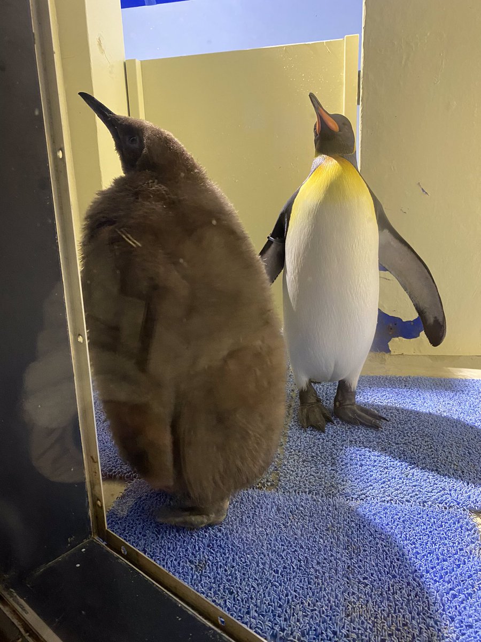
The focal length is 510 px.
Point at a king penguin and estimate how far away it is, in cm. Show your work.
Pixel: (179, 327)
Edge pixels: (138, 122), (218, 520)
Size in pixels = √((218 - 138)² + (520 - 122)²) = 406 px
Real size ≈ 78.0 cm
Depth = focal length · real size / size in pixels = 510 · 78.0 / 406 = 98.0 cm
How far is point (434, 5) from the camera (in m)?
1.19
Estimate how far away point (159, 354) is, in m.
0.95
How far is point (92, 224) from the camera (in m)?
0.96
